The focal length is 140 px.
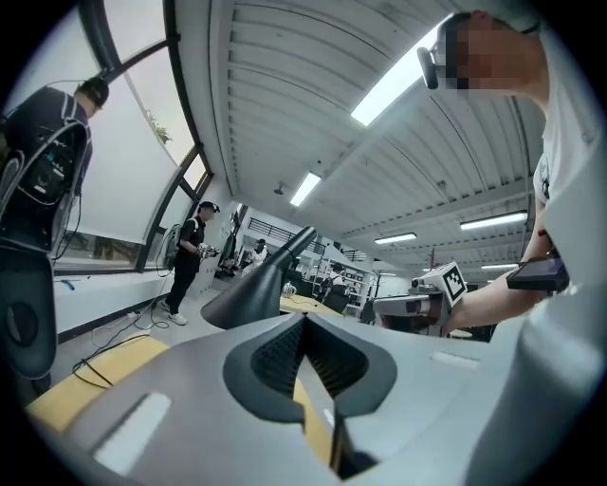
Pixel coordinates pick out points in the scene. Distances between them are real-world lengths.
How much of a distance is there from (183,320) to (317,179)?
2.794 m

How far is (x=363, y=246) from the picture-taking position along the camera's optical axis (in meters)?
4.612

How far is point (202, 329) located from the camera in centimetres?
154.9

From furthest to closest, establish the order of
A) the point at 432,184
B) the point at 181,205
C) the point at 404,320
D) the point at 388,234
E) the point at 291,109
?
the point at 388,234
the point at 181,205
the point at 432,184
the point at 291,109
the point at 404,320

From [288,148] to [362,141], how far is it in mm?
1171

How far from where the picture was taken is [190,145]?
1.673 meters

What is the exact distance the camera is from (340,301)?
6.773 ft

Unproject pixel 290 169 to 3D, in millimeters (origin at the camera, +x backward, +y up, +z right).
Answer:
(-2535, 1395, -223)

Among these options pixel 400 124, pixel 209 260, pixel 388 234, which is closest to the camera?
pixel 400 124

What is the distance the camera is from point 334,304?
2.120 metres

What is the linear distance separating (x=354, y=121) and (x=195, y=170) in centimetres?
279.0

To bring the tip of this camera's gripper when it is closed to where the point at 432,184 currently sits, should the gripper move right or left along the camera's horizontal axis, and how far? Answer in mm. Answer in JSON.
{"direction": "right", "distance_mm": 2040}

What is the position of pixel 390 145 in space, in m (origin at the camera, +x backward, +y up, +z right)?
(-1.468, 1.254, 1.129)

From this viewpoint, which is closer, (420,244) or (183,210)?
(183,210)

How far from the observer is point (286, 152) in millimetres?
2136

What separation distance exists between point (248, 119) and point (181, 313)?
3040 mm

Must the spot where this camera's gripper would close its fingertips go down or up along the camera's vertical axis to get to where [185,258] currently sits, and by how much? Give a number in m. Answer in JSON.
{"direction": "down", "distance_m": 0.139}

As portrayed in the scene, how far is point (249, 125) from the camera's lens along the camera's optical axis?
1729mm

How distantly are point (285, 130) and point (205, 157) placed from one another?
1.683m

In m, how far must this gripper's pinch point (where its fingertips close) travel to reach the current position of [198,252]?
1.825

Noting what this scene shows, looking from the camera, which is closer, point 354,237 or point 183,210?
point 183,210

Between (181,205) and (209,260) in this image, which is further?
(209,260)

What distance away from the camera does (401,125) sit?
1162 millimetres

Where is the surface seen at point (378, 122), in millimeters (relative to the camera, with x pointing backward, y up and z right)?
(-1137, 1262, 801)

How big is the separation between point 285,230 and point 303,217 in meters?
1.102

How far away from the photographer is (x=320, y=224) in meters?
4.614

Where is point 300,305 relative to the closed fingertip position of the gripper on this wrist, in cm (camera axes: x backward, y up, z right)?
(-167.5, -75.9, -3.8)
